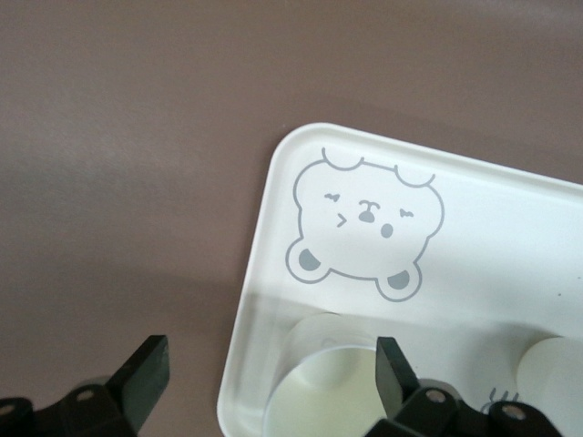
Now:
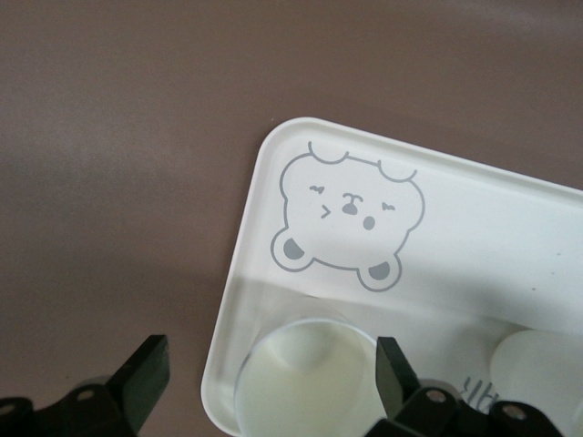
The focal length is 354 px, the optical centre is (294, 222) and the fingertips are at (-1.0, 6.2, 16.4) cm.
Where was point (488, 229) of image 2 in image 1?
[511, 234]
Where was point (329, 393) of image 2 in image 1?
[352, 412]
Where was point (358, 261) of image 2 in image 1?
[376, 271]
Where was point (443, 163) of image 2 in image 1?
[462, 166]
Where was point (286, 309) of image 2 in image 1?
[303, 321]
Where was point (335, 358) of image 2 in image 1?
[358, 376]
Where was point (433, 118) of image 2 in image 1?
[450, 120]
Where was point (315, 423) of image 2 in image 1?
out of view
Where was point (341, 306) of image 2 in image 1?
[359, 317]
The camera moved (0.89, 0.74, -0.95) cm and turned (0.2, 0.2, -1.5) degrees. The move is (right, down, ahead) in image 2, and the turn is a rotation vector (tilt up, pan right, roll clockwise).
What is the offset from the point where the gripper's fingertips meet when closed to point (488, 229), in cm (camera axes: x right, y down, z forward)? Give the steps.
Match in image 1: (511, 234)
Lens distortion: small
With the camera's turn undone = (511, 234) rotated by (-0.2, -0.2, 1.5) degrees = (509, 241)
Disparity in x = 509 − 488 = 21 px
Pixels from centre = 509 − 294 = 215 px
Depth = (focal length × move right − pixels from centre × move ahead) ÷ disparity = (354 × 0.89 − 215 × (-0.95)) ÷ 21 = (315.06 − (-204.25)) ÷ 21 = 519.31 ÷ 21 = 24.7 cm
Right of the camera ≈ 13.7 cm
Down from the camera ≈ 0.5 cm
From the fingertips = (right, down, depth) − fingertips = (13.7, 0.5, 24.7) − (-1.0, 6.2, 16.4) = (14.7, -5.7, 8.3) cm
Is that point where the fingertips would close? no
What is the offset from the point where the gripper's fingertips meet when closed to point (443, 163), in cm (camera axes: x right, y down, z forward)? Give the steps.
Match in image 1: (462, 166)
Lens distortion: small
With the camera's turn undone = (462, 166) rotated by (-0.2, -0.2, 1.5) degrees = (462, 172)
Disparity in x = 462 − 443 = 19 px
Pixels from centre = 462 − 294 = 168 px
Depth = (focal length × move right − pixels from centre × move ahead) ÷ disparity = (354 × 0.89 − 168 × (-0.95)) ÷ 19 = (315.06 − (-159.6)) ÷ 19 = 474.66 ÷ 19 = 25.0 cm
Right of the camera = (x − centre x) × depth ÷ focal length = (443 − 294) × 25.0 ÷ 354 = 10.5 cm
Down from the camera = (y − centre y) × depth ÷ focal length = (163 − 222) × 25.0 ÷ 354 = -4.2 cm
From the fingertips = (right, down, depth) − fingertips = (10.5, -4.2, 25.0) − (-1.0, 6.2, 16.4) = (11.5, -10.4, 8.6) cm
Is that point where the fingertips would close? no
